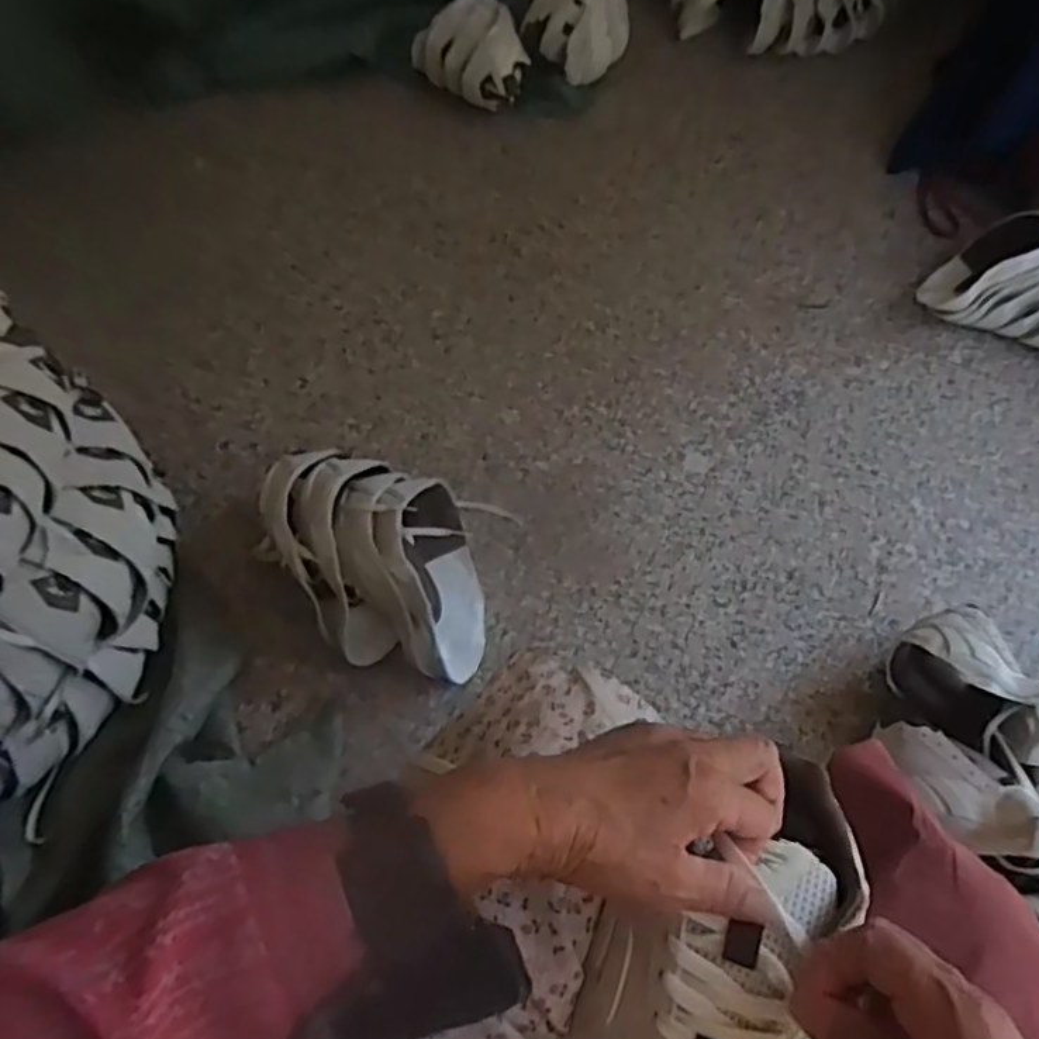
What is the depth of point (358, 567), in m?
0.791
